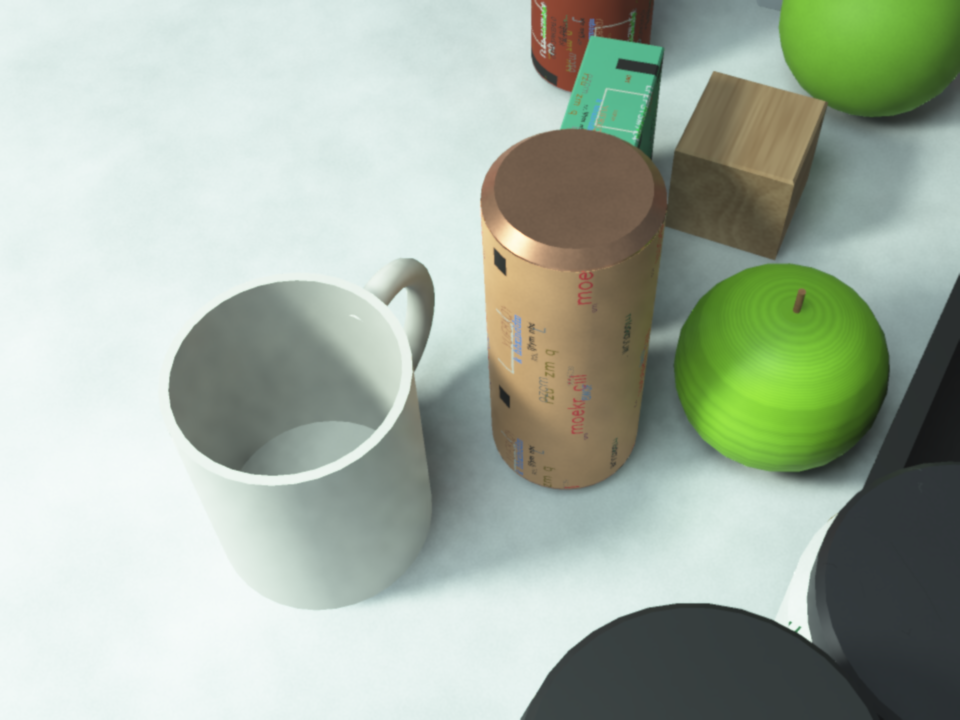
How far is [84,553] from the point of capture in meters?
0.443

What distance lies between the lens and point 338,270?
51.1 centimetres

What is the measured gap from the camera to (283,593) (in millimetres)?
420

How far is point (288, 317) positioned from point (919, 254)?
0.848ft

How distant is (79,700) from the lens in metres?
0.413

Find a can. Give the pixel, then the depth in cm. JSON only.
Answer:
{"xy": [569, 301], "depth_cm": 35.4}

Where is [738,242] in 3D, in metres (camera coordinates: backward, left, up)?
(-0.505, -0.104, 0.047)

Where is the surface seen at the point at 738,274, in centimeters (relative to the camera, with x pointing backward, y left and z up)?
(-43.2, -8.9, 2.9)

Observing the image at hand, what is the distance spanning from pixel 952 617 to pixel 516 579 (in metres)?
0.171

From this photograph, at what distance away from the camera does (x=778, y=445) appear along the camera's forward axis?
41.2cm

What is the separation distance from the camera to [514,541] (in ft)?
1.444

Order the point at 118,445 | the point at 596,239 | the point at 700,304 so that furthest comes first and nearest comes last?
the point at 118,445, the point at 700,304, the point at 596,239

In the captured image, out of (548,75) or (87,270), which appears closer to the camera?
(87,270)

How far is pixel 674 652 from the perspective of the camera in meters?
0.256

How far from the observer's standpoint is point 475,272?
19.98 inches

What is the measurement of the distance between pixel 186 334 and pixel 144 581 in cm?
10.3

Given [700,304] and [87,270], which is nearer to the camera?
[700,304]

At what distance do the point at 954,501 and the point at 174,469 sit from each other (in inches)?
10.81
